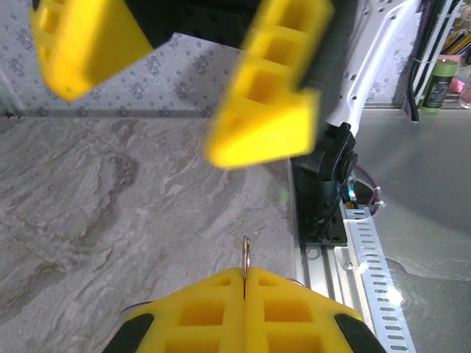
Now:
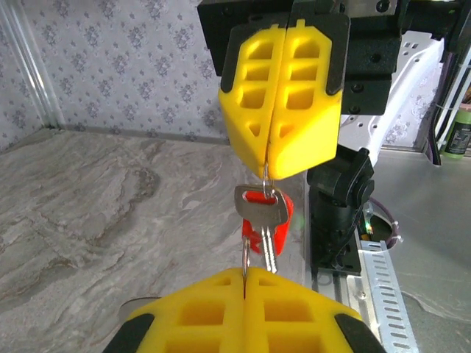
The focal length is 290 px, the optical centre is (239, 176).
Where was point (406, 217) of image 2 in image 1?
[387, 180]
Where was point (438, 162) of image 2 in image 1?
[416, 118]
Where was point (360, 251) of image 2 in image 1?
[345, 220]
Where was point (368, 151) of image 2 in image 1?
[349, 126]
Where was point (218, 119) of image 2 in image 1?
[191, 90]
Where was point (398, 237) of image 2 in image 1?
[380, 202]
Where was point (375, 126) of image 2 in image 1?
[355, 97]
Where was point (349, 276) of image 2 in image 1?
[336, 248]
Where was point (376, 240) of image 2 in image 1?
[360, 206]
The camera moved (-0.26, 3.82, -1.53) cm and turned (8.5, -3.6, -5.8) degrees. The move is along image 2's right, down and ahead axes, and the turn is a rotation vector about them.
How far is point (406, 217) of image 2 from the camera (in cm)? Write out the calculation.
Same point in image 1: (387, 180)
Lens distortion: small
Corrected for the turn = (387, 180) rotated by (-8.5, 3.6, 5.8) degrees = (410, 241)
Disparity in y = 241 - 217 = 24 px
Pixels from centre = 241 - 176 = 65 px
Depth = (focal length * move down - pixels from centre * move ahead) / disparity = (290 * 3.82 - 65 * (-1.53)) / 24 = (1107.8 - (-99.45)) / 24 = 1207.25 / 24 = 50.3 cm
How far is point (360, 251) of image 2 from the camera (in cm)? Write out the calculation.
Same point in image 1: (345, 220)
Lens distortion: small
Corrected for the turn = (345, 220) rotated by (-8.5, 3.6, 5.8) degrees = (363, 279)
Disparity in y = 279 - 251 = 28 px
Pixels from centre = 279 - 176 = 103 px
Depth = (focal length * move down - pixels from centre * move ahead) / disparity = (290 * 3.82 - 103 * (-1.53)) / 28 = (1107.8 - (-157.59)) / 28 = 1265.39 / 28 = 45.2 cm
